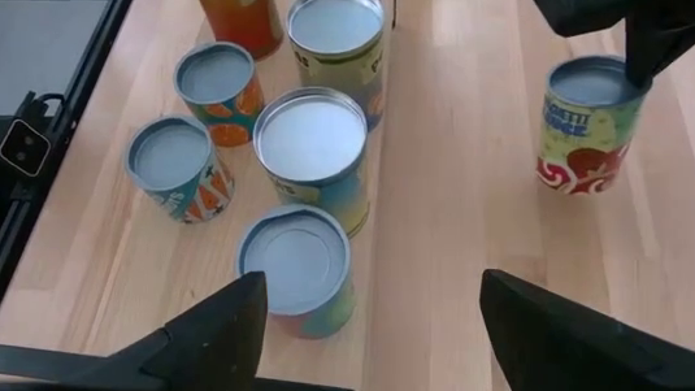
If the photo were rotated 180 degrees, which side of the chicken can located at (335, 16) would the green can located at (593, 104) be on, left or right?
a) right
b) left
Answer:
b) left
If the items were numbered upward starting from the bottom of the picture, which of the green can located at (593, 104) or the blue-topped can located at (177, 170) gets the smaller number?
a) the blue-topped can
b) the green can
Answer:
a) the blue-topped can
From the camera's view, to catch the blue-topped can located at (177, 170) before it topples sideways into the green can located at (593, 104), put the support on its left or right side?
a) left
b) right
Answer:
b) right
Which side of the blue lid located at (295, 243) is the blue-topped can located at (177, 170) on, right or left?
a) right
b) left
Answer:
b) left
